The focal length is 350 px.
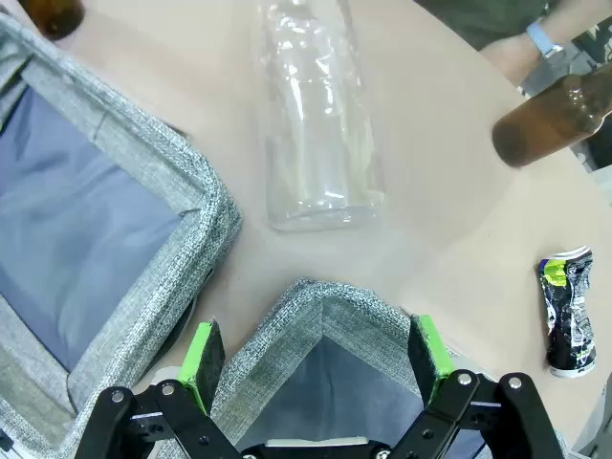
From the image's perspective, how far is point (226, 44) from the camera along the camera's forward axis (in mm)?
277

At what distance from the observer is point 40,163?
0.231 meters

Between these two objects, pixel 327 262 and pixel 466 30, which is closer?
pixel 327 262

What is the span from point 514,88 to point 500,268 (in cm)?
21.2

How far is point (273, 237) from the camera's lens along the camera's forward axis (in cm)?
26.1

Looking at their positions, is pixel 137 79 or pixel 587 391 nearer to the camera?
pixel 137 79

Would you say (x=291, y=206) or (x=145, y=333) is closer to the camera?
(x=145, y=333)

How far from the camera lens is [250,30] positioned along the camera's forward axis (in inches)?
11.14

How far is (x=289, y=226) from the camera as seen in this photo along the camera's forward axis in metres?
0.264

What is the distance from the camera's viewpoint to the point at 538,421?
0.068m

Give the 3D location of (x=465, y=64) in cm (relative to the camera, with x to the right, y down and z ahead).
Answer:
(17.2, -18.6, 31.7)

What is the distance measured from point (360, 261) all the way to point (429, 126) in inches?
5.64

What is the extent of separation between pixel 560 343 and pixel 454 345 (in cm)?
12.0

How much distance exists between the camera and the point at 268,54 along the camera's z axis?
282 mm

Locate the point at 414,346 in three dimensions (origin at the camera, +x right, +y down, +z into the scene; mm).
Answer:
(42, 43, 126)

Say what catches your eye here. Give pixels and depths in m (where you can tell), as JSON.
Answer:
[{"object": "clear plastic bottle", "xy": [319, 142]}, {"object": "black can", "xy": [566, 311], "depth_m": 0.263}]

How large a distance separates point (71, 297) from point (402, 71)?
1.158 feet

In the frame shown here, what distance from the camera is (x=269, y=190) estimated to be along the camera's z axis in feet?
0.871
